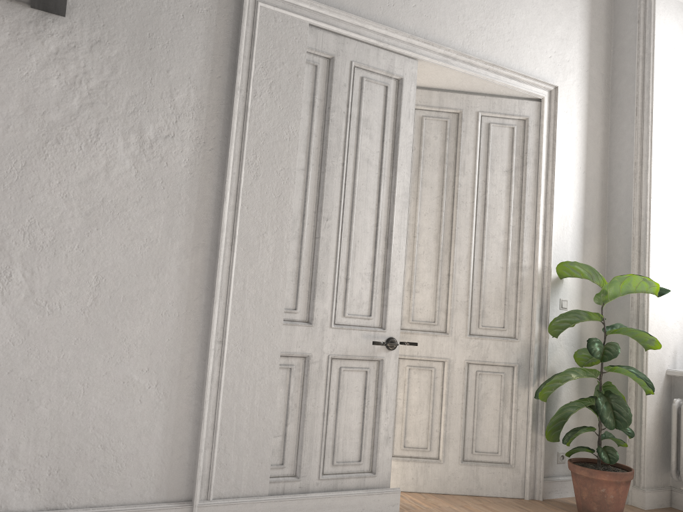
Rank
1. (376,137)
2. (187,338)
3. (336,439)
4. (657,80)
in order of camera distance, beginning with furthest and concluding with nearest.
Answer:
1. (657,80)
2. (376,137)
3. (336,439)
4. (187,338)

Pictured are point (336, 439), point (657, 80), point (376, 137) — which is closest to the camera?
point (336, 439)

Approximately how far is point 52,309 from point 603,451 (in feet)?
10.7

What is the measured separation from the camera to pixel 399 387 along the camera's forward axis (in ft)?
13.3

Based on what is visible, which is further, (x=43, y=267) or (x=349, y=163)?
(x=349, y=163)

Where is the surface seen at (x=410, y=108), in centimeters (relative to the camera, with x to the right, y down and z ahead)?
(44, -98, 378)

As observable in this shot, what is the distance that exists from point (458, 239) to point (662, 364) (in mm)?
1693

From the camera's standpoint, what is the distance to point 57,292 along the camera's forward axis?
2.77 metres

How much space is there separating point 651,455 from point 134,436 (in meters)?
3.38

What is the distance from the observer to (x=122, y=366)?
288 cm

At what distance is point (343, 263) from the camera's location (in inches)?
138

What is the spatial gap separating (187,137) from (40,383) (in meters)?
1.39

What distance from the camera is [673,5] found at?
448cm

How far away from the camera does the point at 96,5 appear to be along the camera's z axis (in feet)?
9.59

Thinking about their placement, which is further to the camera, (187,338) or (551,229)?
(551,229)

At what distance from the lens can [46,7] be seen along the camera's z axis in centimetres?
277

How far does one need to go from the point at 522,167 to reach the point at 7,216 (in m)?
3.27

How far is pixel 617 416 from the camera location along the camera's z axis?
11.9 feet

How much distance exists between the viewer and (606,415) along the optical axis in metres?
3.63

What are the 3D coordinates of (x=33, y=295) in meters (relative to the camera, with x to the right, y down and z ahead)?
(-1.42, 0.16, 2.72)

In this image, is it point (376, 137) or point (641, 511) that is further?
point (641, 511)

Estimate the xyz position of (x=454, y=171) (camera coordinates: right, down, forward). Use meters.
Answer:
(0.81, -0.64, 4.22)

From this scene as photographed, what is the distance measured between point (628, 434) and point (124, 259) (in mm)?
3151
